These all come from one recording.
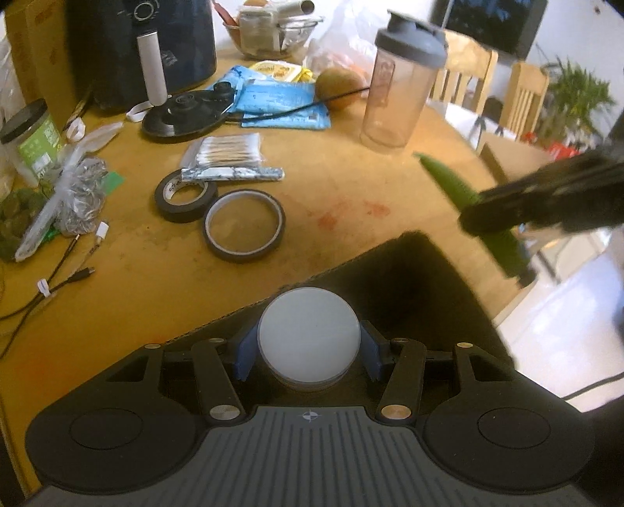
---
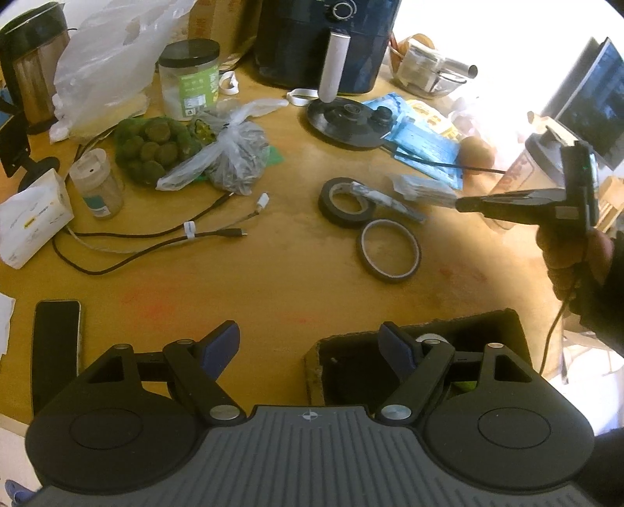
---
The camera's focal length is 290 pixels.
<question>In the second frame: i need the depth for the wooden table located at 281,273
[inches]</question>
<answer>About 11.5 inches.</answer>
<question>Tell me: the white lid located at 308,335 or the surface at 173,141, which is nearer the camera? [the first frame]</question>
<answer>The white lid located at 308,335 is nearer the lens.</answer>
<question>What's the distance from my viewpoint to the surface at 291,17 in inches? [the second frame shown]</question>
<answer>It's roughly 13.4 inches from the lens.</answer>
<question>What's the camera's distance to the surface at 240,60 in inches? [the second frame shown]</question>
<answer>About 18.8 inches.</answer>
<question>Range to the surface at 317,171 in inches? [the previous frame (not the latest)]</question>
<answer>I'd say 12.5 inches.</answer>
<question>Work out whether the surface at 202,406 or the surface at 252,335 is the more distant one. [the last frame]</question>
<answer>The surface at 252,335 is the more distant one.</answer>
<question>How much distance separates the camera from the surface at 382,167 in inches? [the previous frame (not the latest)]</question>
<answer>Close to 13.0 inches.</answer>
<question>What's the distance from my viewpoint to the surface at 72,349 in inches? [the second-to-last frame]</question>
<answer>7.3 inches, roughly.</answer>
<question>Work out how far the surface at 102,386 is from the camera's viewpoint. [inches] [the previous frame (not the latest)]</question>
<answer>I'd say 2.3 inches.</answer>
